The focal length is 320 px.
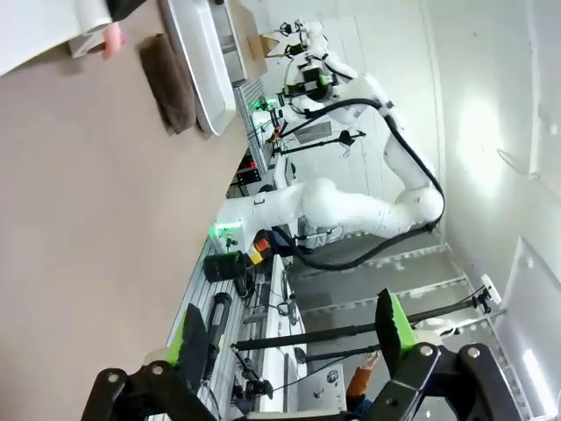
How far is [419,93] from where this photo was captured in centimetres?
350.7

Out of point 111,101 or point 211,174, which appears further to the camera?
point 211,174

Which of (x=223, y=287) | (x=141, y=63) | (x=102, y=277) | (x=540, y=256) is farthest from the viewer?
(x=540, y=256)

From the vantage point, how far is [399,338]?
10.7cm

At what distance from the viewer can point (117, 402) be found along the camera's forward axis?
0.254 feet

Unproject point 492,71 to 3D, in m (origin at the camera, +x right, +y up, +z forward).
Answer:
(1.786, 1.352, 2.111)

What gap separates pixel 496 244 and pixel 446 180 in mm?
1368

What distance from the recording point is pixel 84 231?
0.27 metres

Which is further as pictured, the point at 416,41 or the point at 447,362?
the point at 416,41

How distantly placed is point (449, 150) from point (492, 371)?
4.04 m

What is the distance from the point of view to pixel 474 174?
291.8 centimetres

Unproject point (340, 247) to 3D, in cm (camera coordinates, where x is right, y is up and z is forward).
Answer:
(76.3, -29.3, 442.6)

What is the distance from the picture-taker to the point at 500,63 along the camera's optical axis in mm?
1933

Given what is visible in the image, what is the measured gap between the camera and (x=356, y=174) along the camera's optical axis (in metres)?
4.04

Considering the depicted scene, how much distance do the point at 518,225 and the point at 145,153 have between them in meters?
2.83

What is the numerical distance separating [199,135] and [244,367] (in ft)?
2.08

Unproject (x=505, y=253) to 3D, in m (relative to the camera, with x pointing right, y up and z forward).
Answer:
(2.069, -0.246, 2.500)

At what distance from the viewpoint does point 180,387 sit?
84 millimetres

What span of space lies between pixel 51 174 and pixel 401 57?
4.02m

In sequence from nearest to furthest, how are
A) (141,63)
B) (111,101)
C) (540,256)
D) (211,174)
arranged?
(111,101)
(141,63)
(211,174)
(540,256)

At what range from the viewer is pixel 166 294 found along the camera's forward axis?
16.05 inches

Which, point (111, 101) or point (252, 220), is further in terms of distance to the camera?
point (252, 220)

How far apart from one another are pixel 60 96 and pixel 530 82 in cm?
259.3
